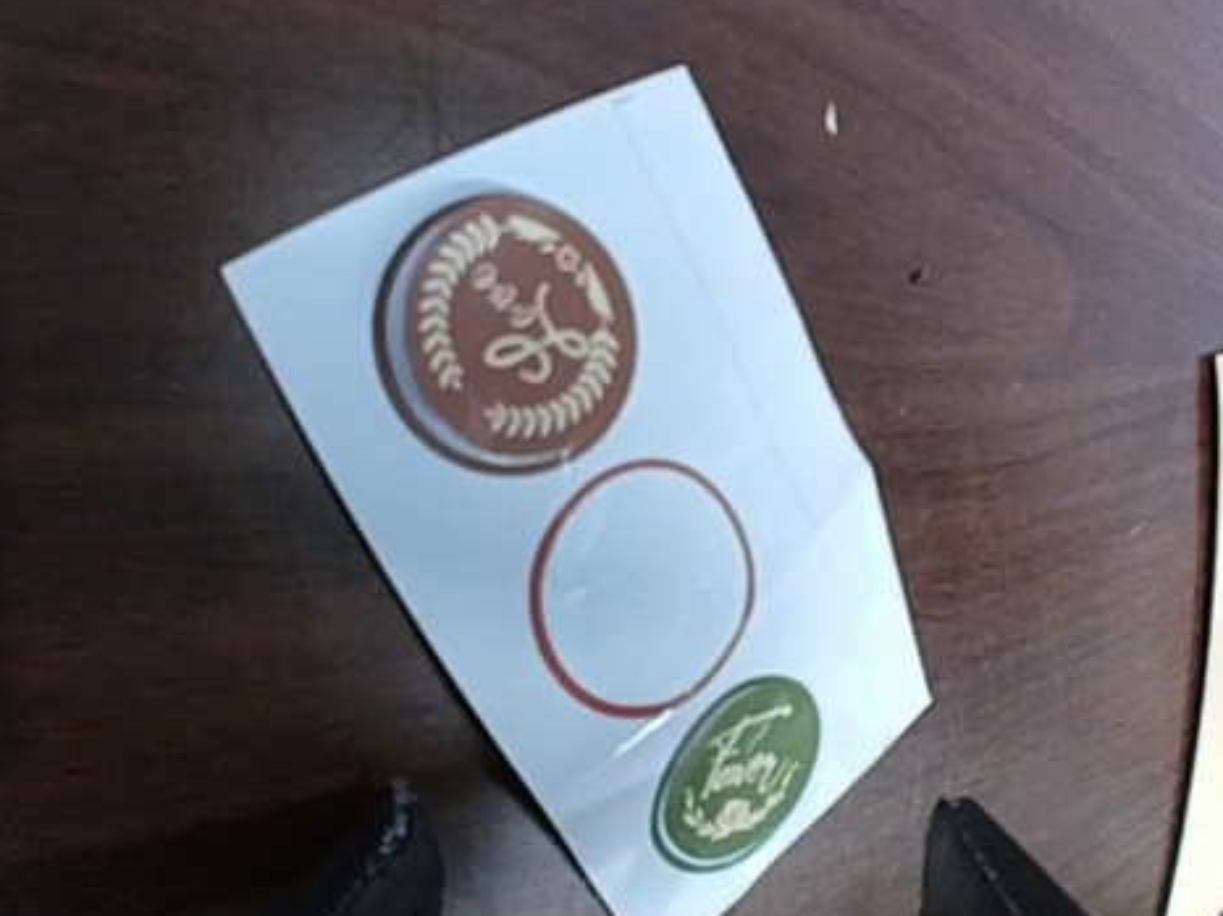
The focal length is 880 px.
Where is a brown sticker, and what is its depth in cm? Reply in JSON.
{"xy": [505, 329], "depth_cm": 10.0}
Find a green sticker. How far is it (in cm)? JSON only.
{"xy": [736, 775], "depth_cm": 12.1}
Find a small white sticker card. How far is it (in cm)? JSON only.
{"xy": [597, 523], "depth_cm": 10.7}
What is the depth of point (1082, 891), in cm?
19.0
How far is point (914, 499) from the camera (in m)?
0.143
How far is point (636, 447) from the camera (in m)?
0.110
